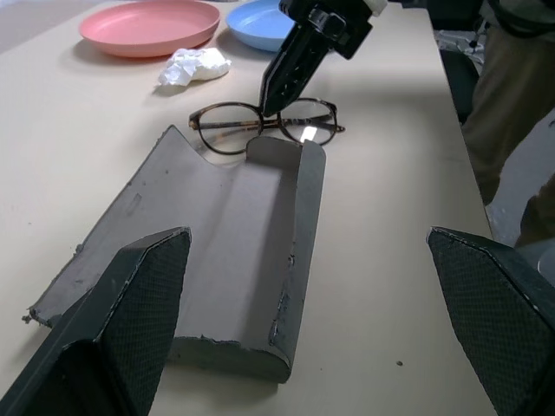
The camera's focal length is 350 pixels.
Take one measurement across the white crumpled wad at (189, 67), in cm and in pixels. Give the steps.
Physical span ≈ 7.6 cm
Edge pixels: (166, 68), (231, 66)
Span in the image = √((231 − 166)² + (68 − 66)²) = 65 px
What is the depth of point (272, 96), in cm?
27.1
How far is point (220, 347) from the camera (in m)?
0.138
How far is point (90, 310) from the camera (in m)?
0.060
